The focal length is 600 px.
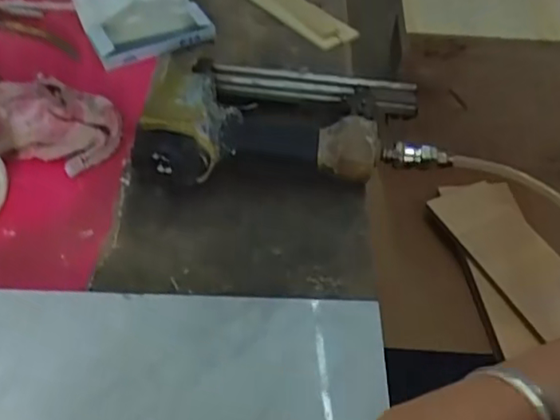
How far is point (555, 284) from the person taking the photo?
2.481 feet

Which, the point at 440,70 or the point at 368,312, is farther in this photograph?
the point at 440,70

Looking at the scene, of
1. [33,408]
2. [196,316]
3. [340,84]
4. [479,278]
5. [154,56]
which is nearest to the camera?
[33,408]

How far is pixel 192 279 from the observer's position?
0.457 m

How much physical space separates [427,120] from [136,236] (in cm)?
51.9

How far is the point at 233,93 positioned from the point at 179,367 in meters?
0.267

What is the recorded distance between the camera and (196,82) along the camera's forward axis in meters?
0.516

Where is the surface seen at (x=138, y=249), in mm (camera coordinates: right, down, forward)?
(-111, 31, 468)

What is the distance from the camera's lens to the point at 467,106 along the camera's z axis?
838mm

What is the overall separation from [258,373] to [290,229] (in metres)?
0.126

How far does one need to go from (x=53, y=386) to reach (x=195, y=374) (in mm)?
89

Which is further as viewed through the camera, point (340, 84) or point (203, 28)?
point (203, 28)

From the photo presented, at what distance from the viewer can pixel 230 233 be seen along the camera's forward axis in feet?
1.565

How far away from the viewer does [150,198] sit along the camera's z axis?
0.492 metres

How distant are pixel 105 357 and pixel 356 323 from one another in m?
0.170

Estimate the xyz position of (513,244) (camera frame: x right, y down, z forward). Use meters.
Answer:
(0.292, 0.043, 0.762)

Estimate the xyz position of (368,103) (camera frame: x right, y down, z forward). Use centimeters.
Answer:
(8.1, -9.8, 55.8)

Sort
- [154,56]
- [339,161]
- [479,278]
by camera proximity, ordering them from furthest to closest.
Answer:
[479,278] → [154,56] → [339,161]

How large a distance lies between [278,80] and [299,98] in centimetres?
2.6

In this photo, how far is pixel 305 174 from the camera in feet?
1.637

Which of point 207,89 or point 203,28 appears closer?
point 207,89

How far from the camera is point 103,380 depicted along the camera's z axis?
377 millimetres

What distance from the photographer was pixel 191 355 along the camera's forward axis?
0.397 meters
